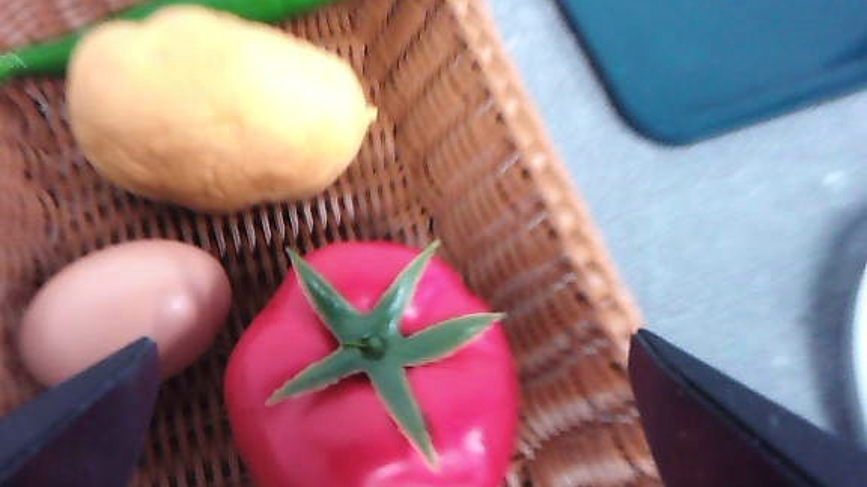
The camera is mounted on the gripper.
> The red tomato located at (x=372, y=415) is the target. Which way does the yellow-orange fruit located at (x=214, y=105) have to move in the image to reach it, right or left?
right
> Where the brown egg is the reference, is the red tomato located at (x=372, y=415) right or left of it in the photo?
right
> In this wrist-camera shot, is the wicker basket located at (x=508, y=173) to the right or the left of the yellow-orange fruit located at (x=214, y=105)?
right
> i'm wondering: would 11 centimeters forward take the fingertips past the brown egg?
Yes
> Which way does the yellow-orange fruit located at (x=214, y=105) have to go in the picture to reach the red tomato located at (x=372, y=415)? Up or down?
down
